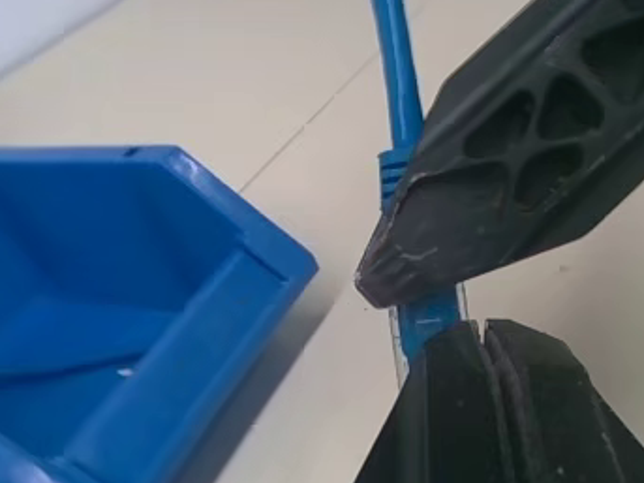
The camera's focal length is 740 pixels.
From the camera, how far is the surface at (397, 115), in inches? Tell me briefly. Around 4.4 inches.
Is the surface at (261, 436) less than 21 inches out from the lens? Yes
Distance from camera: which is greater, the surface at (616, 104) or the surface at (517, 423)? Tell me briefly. Looks like the surface at (616, 104).
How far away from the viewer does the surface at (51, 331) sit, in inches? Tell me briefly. 13.9 inches from the camera.
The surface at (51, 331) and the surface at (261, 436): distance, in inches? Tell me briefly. About 5.5 inches apart.
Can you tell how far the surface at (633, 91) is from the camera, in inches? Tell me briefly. Approximately 3.6 inches.
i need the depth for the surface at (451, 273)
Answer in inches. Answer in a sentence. It's roughly 3.9 inches from the lens.
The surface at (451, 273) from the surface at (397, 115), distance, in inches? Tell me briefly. 1.0 inches or so.
